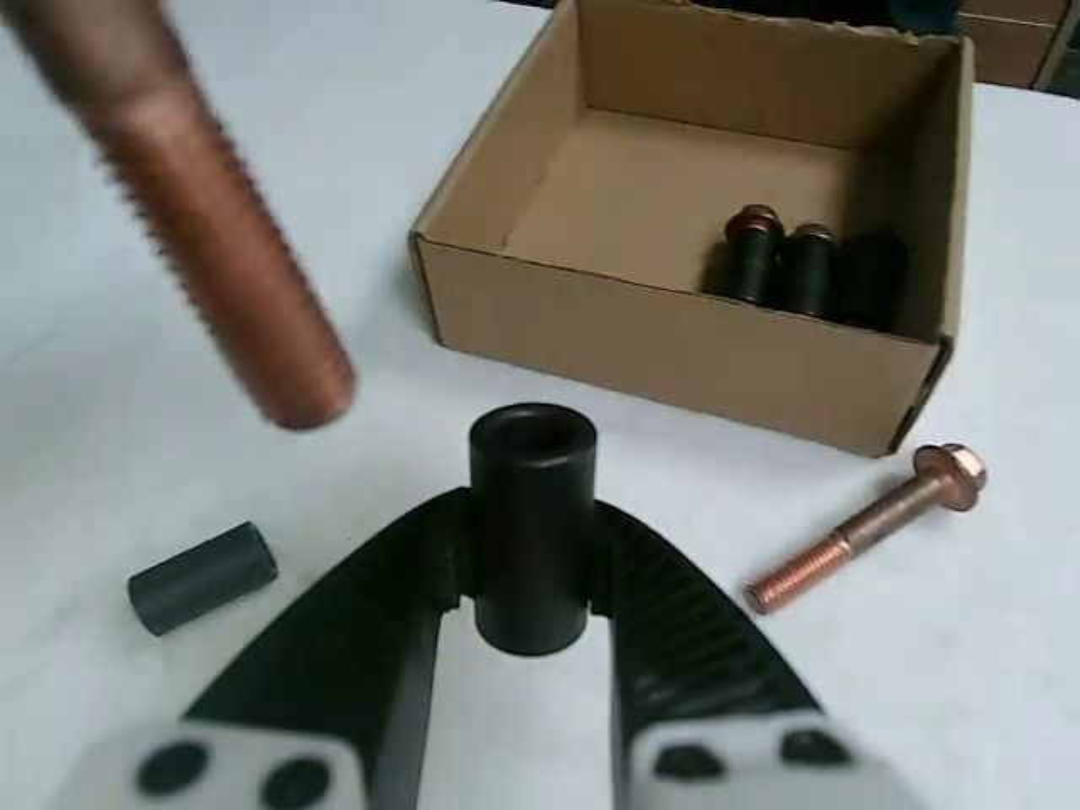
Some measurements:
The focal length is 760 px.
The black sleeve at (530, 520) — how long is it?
1.7 inches.
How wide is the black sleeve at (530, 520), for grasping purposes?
0.7 inches.
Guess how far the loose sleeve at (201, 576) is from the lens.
7.9 inches.
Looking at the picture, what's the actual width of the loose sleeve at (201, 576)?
0.7 inches.
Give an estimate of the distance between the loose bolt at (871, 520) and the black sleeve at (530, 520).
5.1 inches.
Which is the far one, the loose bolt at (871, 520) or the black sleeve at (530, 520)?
The loose bolt.
